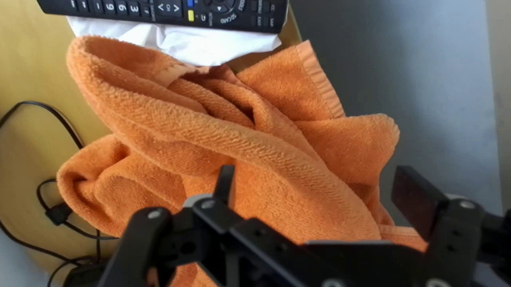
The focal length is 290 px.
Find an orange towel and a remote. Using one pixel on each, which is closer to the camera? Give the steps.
Orange towel: at (196, 118), depth ≈ 17.2 cm
Remote: at (242, 15), depth ≈ 23.3 cm
Depths: 17.2 < 23.3
Closer to the camera: orange towel
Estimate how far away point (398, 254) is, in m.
0.091
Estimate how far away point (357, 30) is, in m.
0.471
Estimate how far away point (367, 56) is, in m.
0.488
